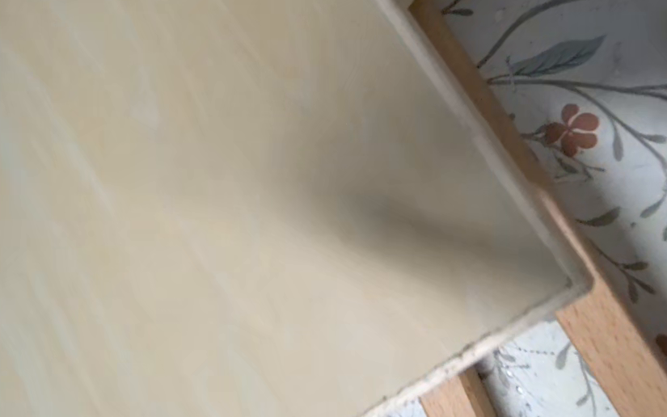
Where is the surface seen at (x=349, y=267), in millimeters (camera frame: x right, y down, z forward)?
(4, 13, 131)

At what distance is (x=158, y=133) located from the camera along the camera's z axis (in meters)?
0.15

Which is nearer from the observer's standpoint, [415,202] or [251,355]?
[415,202]

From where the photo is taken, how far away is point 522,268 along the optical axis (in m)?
0.11

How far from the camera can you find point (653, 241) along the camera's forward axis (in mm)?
164

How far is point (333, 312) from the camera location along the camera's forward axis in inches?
5.31

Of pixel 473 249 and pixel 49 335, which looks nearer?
pixel 473 249

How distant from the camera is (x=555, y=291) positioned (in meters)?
0.11

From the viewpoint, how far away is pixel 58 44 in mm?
155

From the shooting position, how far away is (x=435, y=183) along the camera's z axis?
11.8 centimetres

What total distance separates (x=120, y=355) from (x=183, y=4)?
0.10 metres

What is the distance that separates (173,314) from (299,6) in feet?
0.28

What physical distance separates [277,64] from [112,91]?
50mm

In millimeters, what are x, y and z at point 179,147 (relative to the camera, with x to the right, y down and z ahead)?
(-39, -15, 144)

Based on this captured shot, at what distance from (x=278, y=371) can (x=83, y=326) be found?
65 millimetres

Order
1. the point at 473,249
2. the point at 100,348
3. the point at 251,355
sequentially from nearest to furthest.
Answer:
the point at 473,249 < the point at 251,355 < the point at 100,348

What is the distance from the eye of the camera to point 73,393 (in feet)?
0.59

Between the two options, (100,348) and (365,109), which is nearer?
(365,109)

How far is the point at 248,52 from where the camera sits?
0.13 metres

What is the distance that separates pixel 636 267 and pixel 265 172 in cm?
12.2

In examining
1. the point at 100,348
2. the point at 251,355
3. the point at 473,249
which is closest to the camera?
the point at 473,249

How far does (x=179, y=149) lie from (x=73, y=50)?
4.1 centimetres

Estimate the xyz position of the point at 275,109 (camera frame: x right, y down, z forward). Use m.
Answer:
(-0.013, -0.023, 0.131)
